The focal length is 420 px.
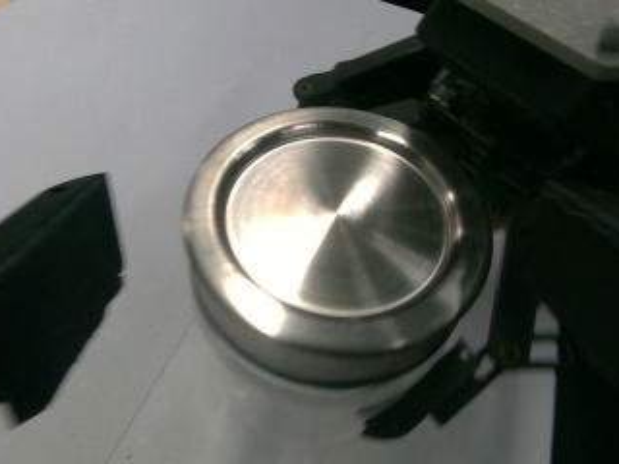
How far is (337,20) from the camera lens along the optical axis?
41.1cm

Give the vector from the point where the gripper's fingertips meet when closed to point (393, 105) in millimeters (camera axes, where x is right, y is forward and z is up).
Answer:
(28, 41, 40)

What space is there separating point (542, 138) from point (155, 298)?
20.3 cm

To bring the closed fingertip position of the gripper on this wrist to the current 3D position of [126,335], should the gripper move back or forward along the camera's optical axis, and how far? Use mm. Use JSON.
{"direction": "forward", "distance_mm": 116}

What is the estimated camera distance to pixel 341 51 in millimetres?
385

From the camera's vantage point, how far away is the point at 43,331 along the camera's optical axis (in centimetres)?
6.5

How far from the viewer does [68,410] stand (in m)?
0.201

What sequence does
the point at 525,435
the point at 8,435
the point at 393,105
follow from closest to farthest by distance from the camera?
the point at 393,105 → the point at 8,435 → the point at 525,435

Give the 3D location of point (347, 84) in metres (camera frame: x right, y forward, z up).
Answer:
(0.014, 0.153, 0.054)

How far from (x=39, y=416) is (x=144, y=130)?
0.194 m

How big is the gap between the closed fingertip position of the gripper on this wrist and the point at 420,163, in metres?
0.036

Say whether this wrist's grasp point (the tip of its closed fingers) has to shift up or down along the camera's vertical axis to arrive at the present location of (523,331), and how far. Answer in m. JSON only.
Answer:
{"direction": "down", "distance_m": 0.034}

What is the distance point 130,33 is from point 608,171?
0.372 metres

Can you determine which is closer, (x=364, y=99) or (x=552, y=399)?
(x=364, y=99)

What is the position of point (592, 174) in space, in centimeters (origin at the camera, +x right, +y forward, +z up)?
(8.2, 12.3, 1.7)

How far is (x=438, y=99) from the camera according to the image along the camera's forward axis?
135mm

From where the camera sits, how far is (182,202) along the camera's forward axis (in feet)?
0.897

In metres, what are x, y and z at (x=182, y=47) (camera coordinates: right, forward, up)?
(-0.109, 0.358, 0.160)

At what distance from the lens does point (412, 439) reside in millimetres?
217

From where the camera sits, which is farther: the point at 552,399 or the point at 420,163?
the point at 552,399

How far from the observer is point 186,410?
0.684 ft

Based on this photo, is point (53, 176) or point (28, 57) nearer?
point (53, 176)

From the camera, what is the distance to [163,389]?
21.2 centimetres

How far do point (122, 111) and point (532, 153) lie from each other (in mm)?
285

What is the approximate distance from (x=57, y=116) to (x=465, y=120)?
29.0cm

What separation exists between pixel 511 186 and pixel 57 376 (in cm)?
12.6

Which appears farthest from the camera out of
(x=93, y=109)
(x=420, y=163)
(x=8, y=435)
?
(x=93, y=109)
